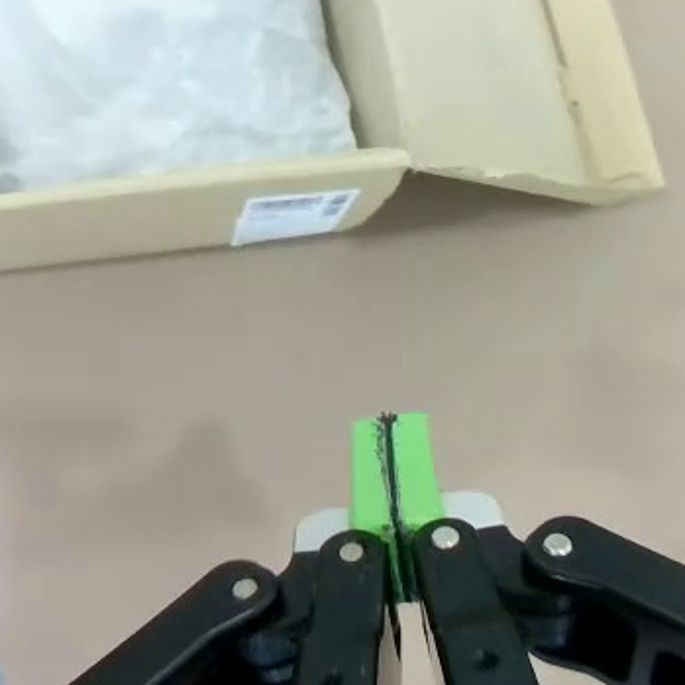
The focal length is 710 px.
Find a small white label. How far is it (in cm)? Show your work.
Position in the image: (297, 214)
Endpoints: (235, 223), (350, 207)
Size in pixels = sqrt((350 - 235)**2 + (223 - 207)**2) = 116 px
Physical size ~ 5.3 cm
Depth = focal length * physical size / size in pixels = 710 * 5.3 / 116 = 32.4 cm
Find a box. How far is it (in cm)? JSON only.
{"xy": [477, 40], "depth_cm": 36.0}
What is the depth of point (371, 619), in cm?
8.5
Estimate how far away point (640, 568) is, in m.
0.087
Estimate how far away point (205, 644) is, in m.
0.082
